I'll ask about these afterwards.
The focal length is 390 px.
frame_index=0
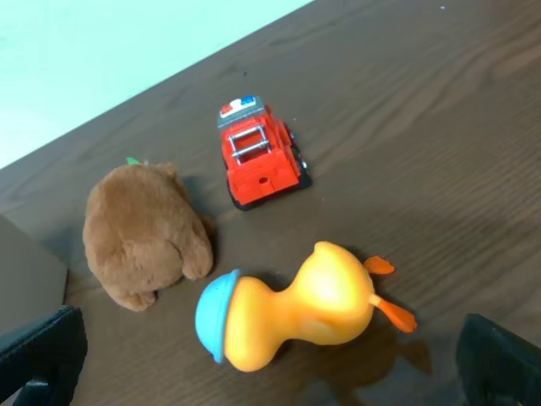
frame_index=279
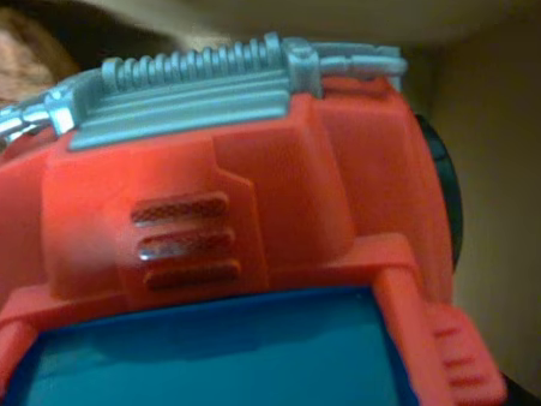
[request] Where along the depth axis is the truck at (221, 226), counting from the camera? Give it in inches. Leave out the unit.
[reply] 2.2
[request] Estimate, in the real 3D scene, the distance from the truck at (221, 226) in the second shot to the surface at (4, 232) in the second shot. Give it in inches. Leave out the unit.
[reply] 1.4
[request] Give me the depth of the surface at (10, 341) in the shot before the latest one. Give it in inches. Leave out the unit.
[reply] 2.8
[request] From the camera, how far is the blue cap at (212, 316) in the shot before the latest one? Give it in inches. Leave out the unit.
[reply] 8.4
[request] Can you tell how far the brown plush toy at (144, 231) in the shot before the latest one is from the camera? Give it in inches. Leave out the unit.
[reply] 10.2
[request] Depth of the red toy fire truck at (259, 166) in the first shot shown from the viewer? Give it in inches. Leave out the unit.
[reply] 11.2
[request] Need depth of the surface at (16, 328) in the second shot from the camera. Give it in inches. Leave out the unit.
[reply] 2.2
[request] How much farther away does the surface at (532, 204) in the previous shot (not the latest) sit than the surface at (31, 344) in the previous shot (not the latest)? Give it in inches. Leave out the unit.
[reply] 6.6
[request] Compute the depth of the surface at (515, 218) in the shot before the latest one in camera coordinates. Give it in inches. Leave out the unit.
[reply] 9.5
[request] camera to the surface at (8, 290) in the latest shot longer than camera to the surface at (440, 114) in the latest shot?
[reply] No
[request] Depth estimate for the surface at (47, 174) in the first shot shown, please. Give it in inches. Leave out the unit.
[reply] 20.3
